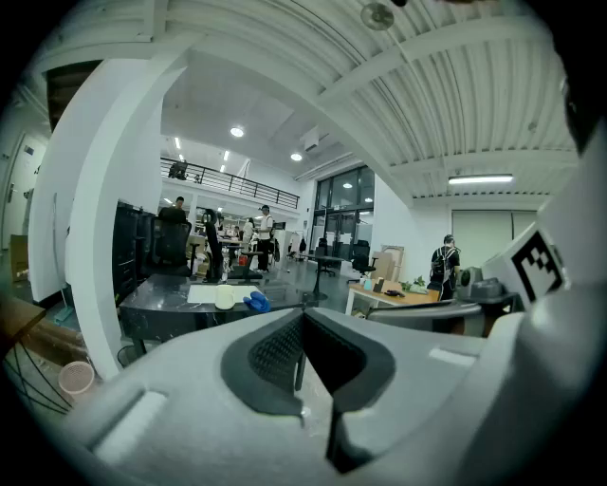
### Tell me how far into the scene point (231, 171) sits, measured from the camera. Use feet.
20.4

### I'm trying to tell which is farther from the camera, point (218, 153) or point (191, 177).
point (218, 153)

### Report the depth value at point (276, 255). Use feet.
16.1

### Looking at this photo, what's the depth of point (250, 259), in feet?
4.8

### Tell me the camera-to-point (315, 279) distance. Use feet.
12.3

